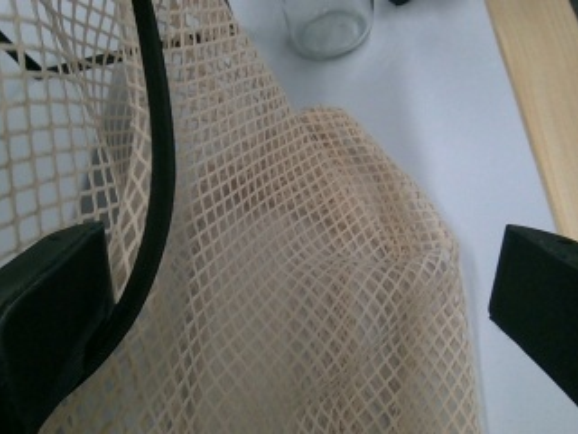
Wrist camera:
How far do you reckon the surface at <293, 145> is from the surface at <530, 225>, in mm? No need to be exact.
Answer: 128 mm
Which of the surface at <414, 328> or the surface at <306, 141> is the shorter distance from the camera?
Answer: the surface at <414, 328>
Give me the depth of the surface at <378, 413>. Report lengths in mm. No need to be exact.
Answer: 177 mm
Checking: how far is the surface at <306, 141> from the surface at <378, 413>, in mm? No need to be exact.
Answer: 144 mm
